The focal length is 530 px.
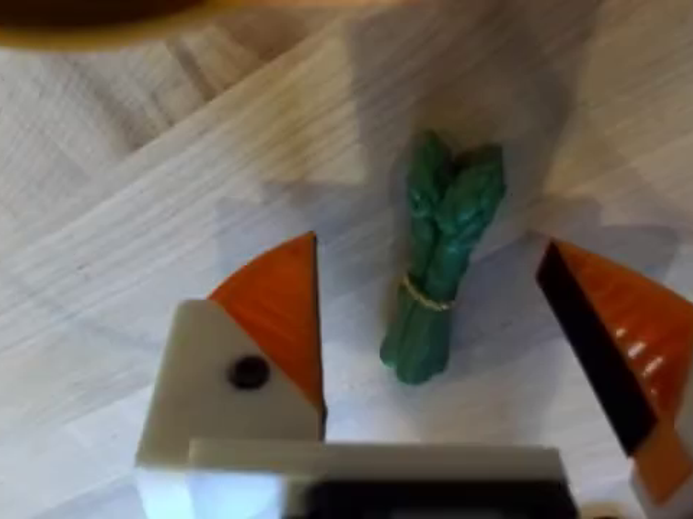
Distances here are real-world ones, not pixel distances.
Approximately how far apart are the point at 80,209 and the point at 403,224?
0.129 m

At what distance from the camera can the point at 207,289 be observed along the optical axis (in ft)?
0.720

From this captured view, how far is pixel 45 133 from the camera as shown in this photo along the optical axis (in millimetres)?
190

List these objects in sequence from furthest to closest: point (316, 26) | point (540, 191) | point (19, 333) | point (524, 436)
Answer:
point (524, 436) > point (19, 333) > point (540, 191) > point (316, 26)

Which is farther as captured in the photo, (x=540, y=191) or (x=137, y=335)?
(x=137, y=335)

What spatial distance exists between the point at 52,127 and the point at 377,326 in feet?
0.497

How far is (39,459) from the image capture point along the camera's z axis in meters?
0.260

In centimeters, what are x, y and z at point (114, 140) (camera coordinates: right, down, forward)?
(-8.7, -4.5, 19.2)

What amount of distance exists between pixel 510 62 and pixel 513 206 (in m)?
0.052

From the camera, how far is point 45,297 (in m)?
0.220

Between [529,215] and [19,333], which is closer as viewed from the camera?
[529,215]

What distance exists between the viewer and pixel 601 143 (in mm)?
195

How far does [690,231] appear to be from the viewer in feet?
0.689

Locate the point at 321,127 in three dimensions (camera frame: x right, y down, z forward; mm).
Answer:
(-9, -48, 192)

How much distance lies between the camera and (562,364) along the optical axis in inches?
9.29

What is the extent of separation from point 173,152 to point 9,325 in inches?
4.59

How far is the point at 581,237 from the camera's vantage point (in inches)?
8.31

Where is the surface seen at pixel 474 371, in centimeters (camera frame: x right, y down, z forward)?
(5.6, 4.9, 23.8)

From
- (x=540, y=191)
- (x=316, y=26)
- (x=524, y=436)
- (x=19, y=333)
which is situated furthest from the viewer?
(x=524, y=436)

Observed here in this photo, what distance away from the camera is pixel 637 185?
0.664 feet

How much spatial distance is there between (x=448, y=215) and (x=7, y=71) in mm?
165

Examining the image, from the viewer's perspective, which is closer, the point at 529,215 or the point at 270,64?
the point at 270,64

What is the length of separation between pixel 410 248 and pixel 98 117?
12.8 centimetres
